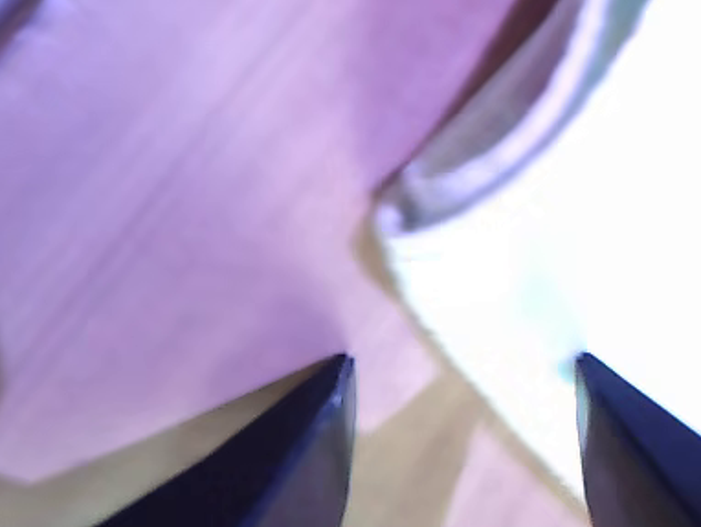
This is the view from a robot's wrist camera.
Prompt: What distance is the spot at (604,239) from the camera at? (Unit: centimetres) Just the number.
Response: 15.3

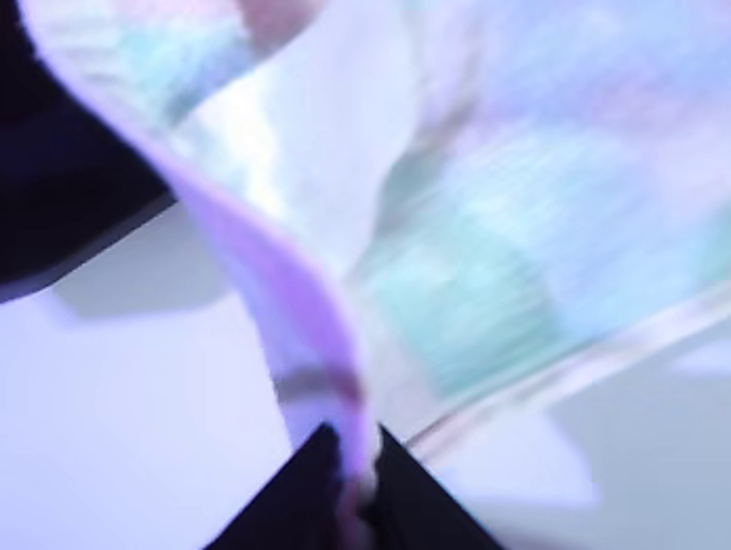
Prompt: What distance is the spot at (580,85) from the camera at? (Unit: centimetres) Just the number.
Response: 20.5

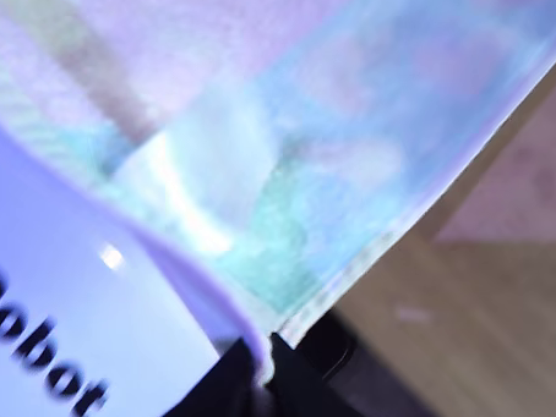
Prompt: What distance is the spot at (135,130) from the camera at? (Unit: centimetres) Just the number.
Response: 21.0

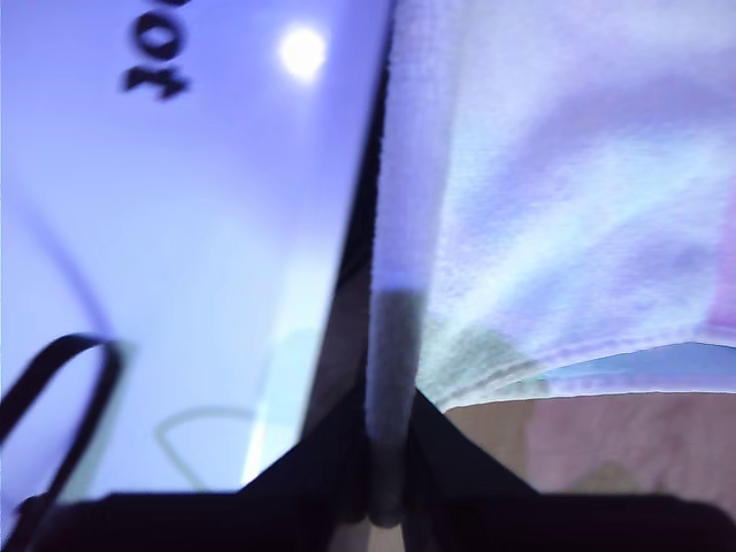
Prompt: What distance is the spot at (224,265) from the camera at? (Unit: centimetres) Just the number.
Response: 17.6

